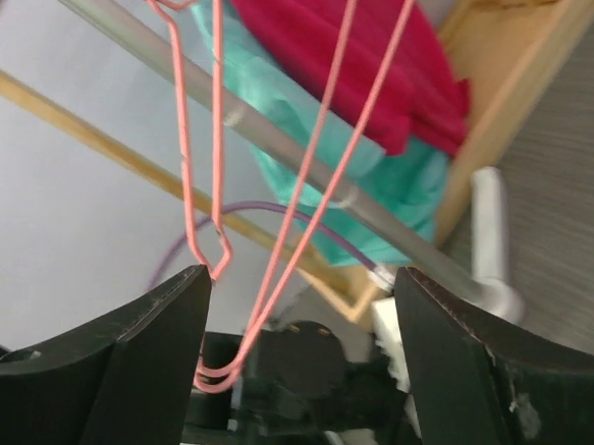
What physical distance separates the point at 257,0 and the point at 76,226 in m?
0.457

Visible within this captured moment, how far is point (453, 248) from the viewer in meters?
0.576

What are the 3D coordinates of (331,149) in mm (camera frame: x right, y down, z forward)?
(29, -60, 358)

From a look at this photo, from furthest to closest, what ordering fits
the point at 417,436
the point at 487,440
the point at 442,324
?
the point at 417,436, the point at 442,324, the point at 487,440

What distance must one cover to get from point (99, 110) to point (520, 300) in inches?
23.32

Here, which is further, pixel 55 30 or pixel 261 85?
pixel 55 30

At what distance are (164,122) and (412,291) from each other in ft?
1.985

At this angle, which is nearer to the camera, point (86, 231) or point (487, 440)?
point (487, 440)

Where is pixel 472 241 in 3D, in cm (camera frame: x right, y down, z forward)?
(22.5, 2.5, 55.9)

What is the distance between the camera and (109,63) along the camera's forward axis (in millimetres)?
604

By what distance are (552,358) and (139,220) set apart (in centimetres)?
69.0

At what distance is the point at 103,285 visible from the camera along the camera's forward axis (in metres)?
0.710

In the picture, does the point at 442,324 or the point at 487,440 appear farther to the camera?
the point at 442,324

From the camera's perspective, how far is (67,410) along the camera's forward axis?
6.2cm

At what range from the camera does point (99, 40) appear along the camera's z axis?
0.590 m

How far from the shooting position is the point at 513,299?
0.464 meters

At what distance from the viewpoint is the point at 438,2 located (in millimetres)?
752

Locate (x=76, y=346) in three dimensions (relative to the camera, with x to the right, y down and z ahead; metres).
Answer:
(-0.040, 0.022, 0.080)

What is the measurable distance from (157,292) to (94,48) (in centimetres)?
58.6

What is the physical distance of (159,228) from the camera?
2.339 feet

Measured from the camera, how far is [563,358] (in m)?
0.070

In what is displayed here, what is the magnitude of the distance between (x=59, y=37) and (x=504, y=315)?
2.082ft

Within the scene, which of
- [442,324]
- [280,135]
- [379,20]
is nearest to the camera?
[442,324]
